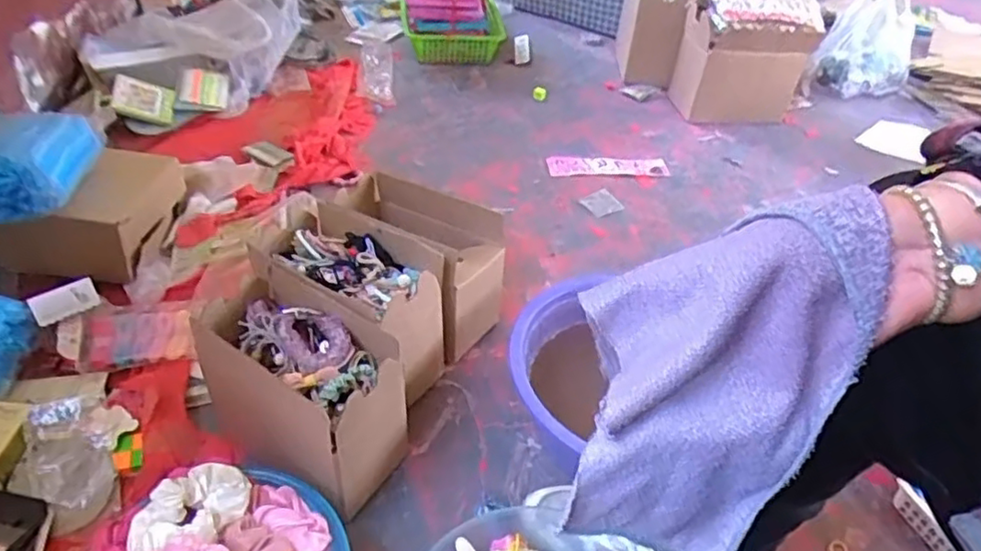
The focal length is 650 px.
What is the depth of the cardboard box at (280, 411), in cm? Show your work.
Edges: (192, 316), (406, 452)
Physical span ≈ 26.6 cm
Apparent span = √((406 − 192)² + (452 − 316)²) = 254 px
Depth = focal length × physical span / apparent span = 650 × 26.6 / 254 = 68.1 cm
